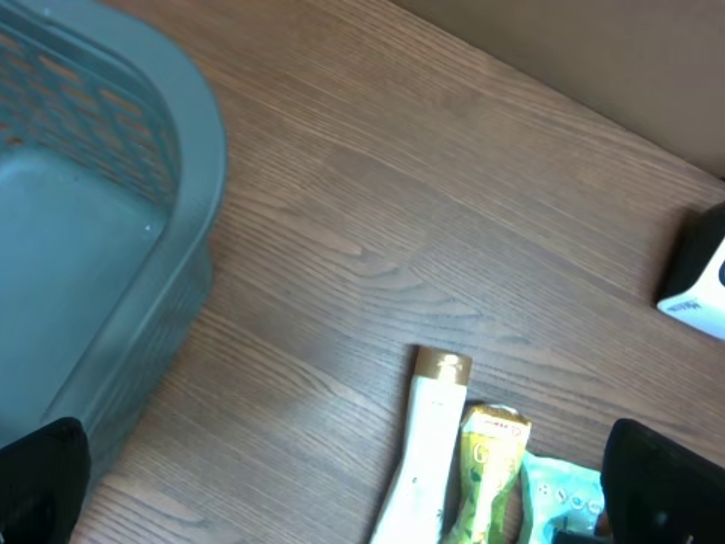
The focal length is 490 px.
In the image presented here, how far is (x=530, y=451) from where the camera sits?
0.467m

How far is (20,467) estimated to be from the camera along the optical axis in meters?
0.073

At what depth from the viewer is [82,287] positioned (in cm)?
42.7

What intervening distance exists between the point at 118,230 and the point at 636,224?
0.510 meters

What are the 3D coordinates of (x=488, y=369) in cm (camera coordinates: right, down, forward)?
(11.9, 9.3, 47.4)

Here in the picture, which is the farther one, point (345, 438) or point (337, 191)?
point (337, 191)

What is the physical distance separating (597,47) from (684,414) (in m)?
0.363

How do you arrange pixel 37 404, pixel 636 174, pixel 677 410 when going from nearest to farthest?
1. pixel 37 404
2. pixel 677 410
3. pixel 636 174

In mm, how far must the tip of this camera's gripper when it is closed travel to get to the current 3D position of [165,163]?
253

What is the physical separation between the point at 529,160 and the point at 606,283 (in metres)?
0.145

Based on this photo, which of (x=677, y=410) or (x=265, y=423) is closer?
(x=265, y=423)

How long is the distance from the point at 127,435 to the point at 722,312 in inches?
21.29

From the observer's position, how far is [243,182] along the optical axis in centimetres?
47.4

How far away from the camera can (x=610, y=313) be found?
49.8cm

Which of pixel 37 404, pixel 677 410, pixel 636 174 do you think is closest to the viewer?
pixel 37 404

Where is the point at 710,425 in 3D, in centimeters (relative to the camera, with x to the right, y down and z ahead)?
(34.0, 15.0, 49.3)

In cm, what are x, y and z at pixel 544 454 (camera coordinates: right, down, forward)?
(17.1, 17.2, 46.9)

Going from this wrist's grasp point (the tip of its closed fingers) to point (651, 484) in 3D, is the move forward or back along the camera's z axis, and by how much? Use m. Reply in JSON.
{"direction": "back", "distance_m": 0.018}

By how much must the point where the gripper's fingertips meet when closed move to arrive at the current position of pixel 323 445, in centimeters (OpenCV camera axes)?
(-3.0, 12.3, 34.9)

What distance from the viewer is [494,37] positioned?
1.673 feet

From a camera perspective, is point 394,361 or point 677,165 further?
point 677,165

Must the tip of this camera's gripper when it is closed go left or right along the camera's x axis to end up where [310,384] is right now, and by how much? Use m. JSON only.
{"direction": "left", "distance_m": 0.043}

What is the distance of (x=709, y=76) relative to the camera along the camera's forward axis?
438mm

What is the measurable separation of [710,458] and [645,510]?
0.522m

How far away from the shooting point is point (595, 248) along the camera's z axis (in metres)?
0.507

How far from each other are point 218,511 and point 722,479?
43.7 cm

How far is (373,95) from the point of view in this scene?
504mm
